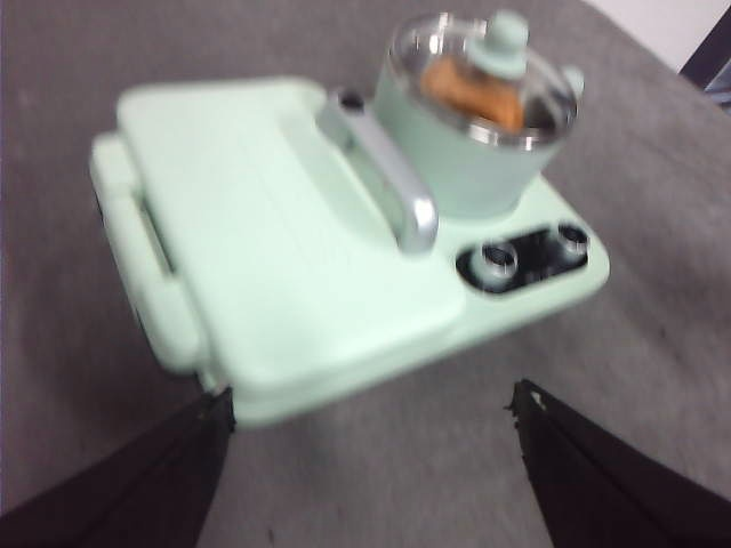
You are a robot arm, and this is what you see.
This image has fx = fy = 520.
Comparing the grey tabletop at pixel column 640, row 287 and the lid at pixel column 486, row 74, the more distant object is the grey tabletop.
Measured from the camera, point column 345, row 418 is 14 in away.
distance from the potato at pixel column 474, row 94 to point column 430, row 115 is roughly 2 in
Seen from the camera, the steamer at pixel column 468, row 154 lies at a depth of 15 in.
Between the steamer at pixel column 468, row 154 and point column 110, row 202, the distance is 9 in.
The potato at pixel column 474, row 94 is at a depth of 16 in.
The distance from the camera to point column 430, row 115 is 14 in.
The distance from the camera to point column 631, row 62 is 34 in.
